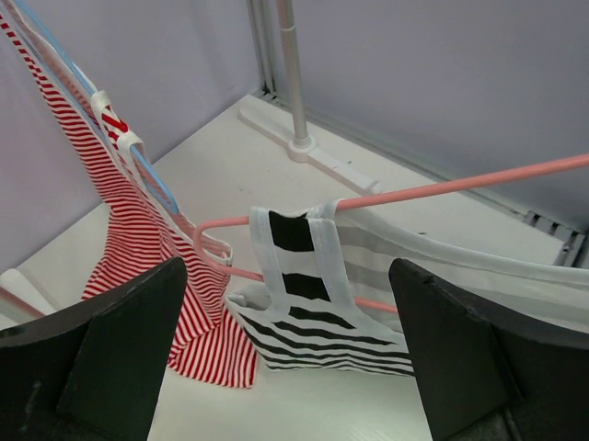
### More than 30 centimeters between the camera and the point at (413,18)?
Yep.

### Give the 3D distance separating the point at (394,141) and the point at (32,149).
65.6 centimeters.

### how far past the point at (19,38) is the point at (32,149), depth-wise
17.1 centimeters.

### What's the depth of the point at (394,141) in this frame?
76.2 centimeters.

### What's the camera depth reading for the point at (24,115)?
51.9 centimeters.

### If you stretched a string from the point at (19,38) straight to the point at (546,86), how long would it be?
66.6 centimeters.

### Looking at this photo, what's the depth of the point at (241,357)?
48.7 centimeters.

